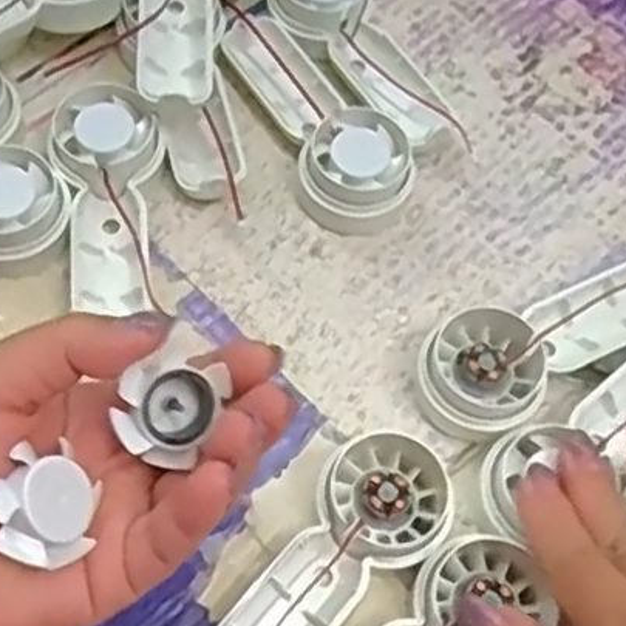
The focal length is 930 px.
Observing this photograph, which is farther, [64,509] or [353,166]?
[353,166]

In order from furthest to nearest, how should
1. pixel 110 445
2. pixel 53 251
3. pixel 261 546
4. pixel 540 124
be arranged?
pixel 540 124, pixel 53 251, pixel 261 546, pixel 110 445

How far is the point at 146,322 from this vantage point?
0.267m

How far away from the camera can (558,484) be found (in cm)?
31.7

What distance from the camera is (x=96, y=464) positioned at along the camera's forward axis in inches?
10.97

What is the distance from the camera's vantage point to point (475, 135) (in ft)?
1.381

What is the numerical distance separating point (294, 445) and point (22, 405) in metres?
0.119

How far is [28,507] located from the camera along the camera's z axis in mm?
246

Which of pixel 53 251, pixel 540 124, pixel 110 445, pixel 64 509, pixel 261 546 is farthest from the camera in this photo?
pixel 540 124

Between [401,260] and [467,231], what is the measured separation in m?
0.033

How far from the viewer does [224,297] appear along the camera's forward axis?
1.234 ft

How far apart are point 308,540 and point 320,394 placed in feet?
0.199

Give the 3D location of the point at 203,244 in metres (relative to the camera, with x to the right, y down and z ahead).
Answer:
(-0.046, -0.028, 0.385)

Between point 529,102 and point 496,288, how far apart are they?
0.100 metres

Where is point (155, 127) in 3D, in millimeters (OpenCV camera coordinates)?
(-66, -77, 385)

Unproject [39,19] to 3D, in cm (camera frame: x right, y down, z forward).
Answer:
(-11.4, -12.2, 38.4)

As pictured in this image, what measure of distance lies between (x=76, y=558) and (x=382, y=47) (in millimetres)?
269

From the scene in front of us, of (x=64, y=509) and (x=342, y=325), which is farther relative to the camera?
(x=342, y=325)

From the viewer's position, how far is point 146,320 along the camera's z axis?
0.268 m

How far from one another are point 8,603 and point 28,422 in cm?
5.0

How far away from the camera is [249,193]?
396 mm

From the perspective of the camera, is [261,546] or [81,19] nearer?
[261,546]

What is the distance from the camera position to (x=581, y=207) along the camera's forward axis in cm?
41.0
